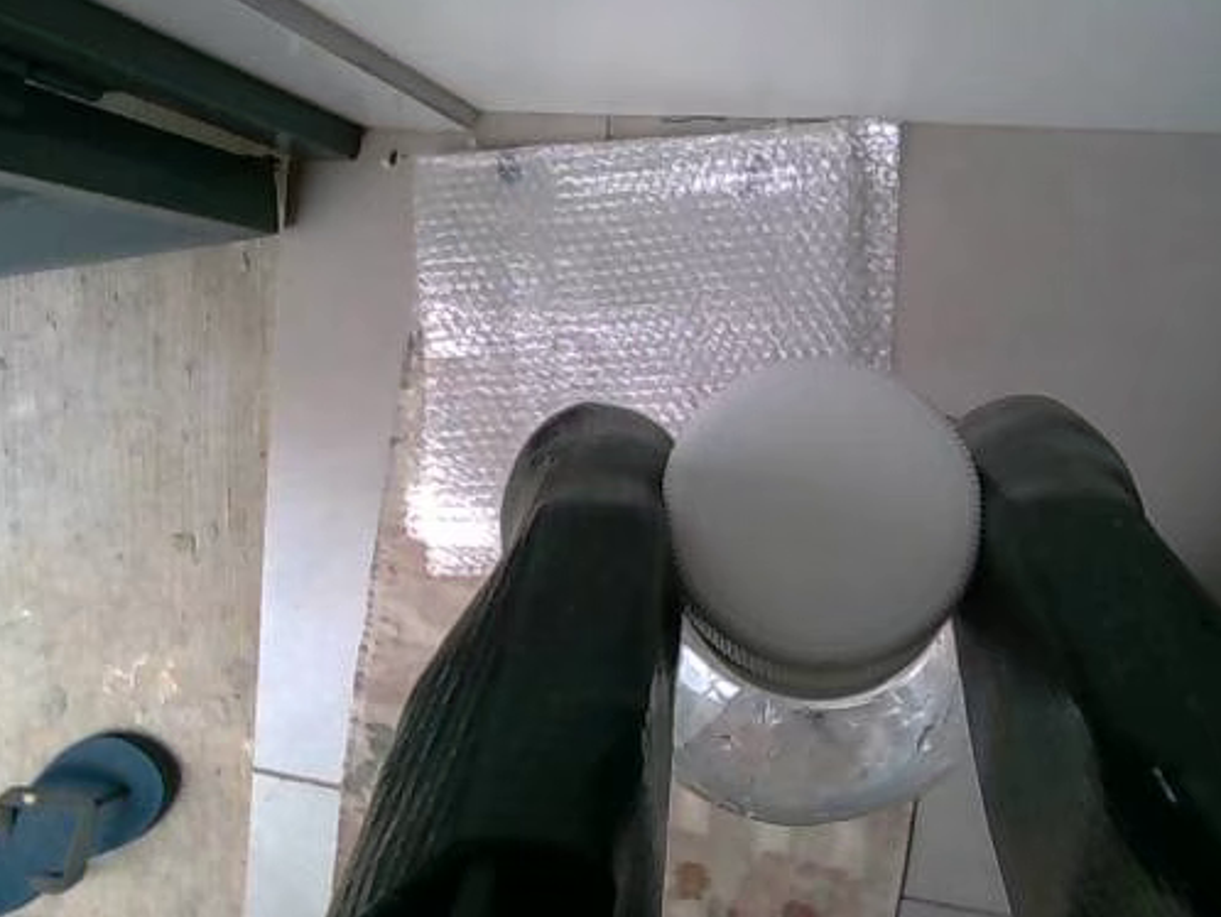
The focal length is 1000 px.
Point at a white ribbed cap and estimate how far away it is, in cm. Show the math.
Position in the image: (820, 489)
Edges: (799, 364), (856, 690)
Size in the image = √((856 − 799)² + (690 − 364)²) = 331 px
Actual size ≈ 2.9 cm
Depth = focal length × actual size / size in the image = 1000 × 2.9 / 331 = 8.8 cm
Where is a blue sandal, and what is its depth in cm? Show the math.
Position in the image: (106, 790)
Edges: (37, 779), (91, 858)
Size in the image = √((91 − 37)² + (858 − 779)²) = 96 px
Actual size ≈ 8.1 cm
Depth = focal length × actual size / size in the image = 1000 × 8.1 / 96 = 84.4 cm
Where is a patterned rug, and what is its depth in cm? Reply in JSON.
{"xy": [775, 910], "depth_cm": 66.2}
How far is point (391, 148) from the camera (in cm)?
69.1
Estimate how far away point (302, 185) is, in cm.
71.1
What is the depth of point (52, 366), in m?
0.843
